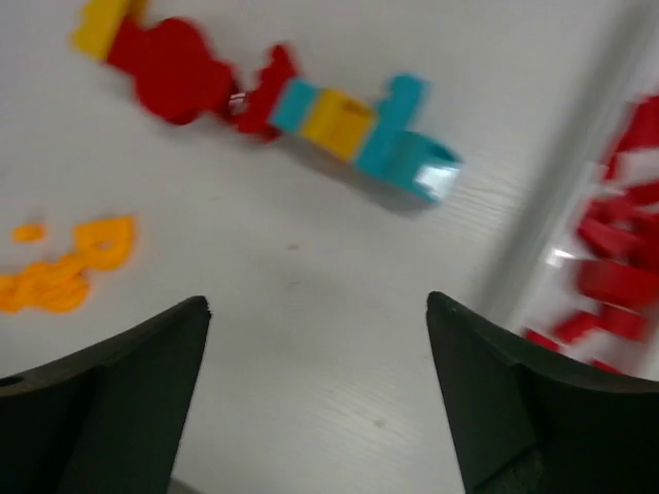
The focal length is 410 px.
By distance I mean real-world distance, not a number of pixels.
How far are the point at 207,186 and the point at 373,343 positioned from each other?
16.9 centimetres

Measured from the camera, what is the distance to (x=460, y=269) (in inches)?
11.20

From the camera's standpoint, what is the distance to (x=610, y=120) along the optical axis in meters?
0.259

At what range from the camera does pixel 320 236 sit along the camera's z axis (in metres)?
0.296

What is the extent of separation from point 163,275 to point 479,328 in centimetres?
26.7

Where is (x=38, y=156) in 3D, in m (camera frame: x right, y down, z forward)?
(-0.234, -0.074, 0.321)

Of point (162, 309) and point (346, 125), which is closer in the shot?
point (346, 125)

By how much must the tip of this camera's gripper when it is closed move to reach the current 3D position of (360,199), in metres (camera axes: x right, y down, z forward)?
(0.026, -0.055, 0.142)

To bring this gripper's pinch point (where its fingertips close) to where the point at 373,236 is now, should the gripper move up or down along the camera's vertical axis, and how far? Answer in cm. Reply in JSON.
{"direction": "up", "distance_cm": 2.9}

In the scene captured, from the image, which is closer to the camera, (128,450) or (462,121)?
(128,450)

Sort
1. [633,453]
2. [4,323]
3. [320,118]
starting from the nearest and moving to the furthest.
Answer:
1. [633,453]
2. [320,118]
3. [4,323]

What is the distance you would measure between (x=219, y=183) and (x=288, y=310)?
0.107 metres

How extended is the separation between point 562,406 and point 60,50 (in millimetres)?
399

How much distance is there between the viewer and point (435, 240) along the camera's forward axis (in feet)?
0.938

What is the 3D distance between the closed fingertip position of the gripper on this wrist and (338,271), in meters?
0.146

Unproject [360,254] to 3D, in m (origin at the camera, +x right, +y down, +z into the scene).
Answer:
(0.021, 0.003, 0.293)

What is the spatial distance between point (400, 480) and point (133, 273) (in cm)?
25.4

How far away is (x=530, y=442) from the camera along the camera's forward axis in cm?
7.3

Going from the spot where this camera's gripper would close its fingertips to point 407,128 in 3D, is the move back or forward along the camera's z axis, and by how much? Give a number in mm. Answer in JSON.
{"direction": "forward", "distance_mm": 92}

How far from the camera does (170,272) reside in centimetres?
31.1

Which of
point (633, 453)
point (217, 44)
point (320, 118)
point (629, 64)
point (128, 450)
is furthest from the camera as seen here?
point (217, 44)

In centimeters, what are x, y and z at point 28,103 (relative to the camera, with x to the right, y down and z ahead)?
(-24.2, -11.7, 32.1)

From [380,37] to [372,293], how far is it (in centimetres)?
18.2

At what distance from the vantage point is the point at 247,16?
0.297 metres

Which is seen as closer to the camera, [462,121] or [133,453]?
[133,453]

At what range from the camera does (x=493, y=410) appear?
0.090 metres

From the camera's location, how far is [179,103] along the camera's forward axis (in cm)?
25.2
